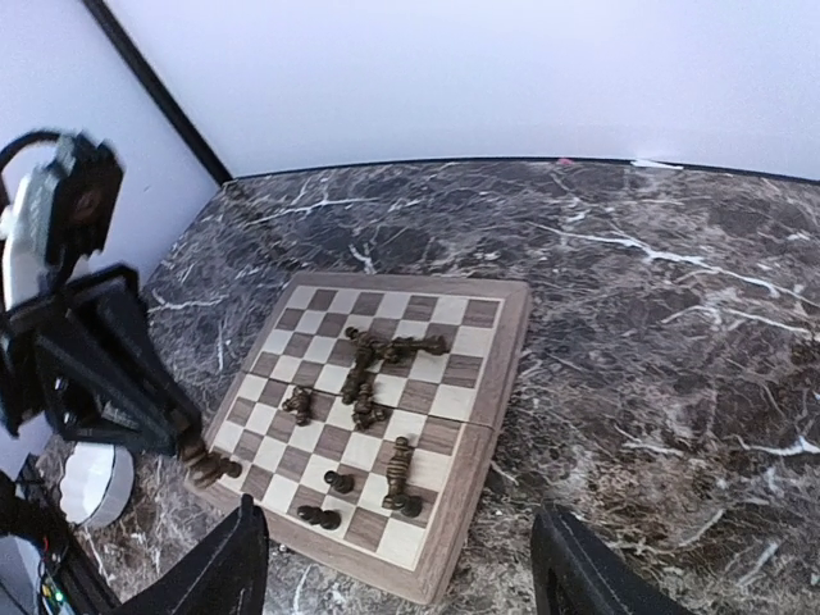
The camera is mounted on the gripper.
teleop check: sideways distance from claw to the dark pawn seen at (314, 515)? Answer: 6.3 cm left to line up with the dark pawn seen at (314, 515).
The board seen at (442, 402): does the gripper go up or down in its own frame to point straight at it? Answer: For pointing at the board seen at (442, 402), the required vertical shift in the gripper frame is down.
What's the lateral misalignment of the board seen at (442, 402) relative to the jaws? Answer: Just about 3.5 cm right.
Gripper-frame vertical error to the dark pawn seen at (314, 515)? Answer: The up/down offset of the dark pawn seen at (314, 515) from the tool axis, in gripper coordinates, is 18.0 cm down.
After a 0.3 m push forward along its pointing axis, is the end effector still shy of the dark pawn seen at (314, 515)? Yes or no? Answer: No.
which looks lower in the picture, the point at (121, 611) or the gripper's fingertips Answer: In the picture, the point at (121, 611) appears lower than the gripper's fingertips.
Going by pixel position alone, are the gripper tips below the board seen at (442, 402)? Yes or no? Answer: Yes.
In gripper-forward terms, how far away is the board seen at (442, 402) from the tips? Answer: It's 22.1 cm.
